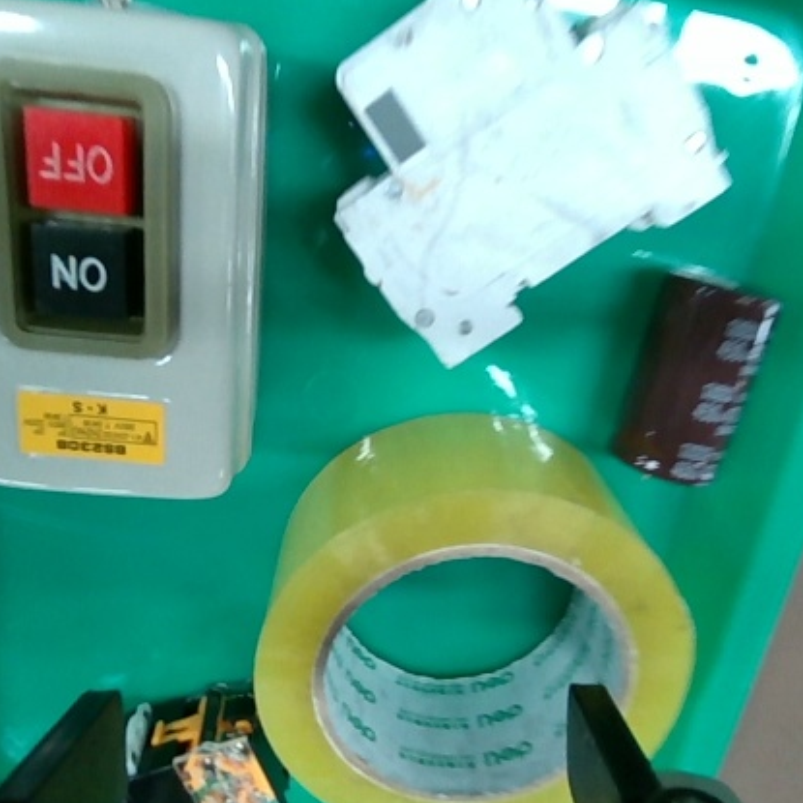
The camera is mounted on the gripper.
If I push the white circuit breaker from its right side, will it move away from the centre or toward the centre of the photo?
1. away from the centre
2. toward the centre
2
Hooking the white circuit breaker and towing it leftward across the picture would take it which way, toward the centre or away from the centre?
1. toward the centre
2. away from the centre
1
